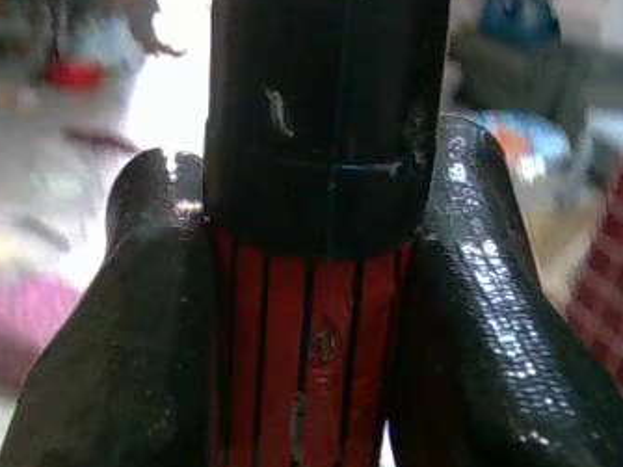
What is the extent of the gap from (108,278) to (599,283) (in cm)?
93.3

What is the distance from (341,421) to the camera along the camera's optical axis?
80 millimetres

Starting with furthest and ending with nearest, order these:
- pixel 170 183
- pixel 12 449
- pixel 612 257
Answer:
pixel 612 257
pixel 170 183
pixel 12 449

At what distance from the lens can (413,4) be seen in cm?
6.4

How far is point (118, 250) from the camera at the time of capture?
72 mm

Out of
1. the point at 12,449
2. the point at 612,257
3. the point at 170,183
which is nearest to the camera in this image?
the point at 12,449

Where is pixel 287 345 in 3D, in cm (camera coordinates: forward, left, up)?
(7.5, 0.2, -1.1)

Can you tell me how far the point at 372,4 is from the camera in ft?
0.21

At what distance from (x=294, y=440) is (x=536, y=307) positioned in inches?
1.14

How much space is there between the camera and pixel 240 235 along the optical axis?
2.83 inches

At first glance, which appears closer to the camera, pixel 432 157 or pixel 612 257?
pixel 432 157

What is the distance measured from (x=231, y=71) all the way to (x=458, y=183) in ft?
0.10

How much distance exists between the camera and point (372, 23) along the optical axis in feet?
0.21

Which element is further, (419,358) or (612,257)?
(612,257)

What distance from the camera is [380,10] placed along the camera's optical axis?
0.06 meters

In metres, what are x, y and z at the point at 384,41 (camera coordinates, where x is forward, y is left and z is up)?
(0.064, -0.006, 0.016)

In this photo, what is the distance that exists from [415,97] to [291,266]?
1.9 centimetres

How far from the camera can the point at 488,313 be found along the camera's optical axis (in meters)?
0.07

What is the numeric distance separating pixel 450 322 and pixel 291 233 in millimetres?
16

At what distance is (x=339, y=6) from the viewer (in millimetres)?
63

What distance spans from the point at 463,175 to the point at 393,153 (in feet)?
0.06

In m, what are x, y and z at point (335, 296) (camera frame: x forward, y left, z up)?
(0.073, -0.002, -0.006)
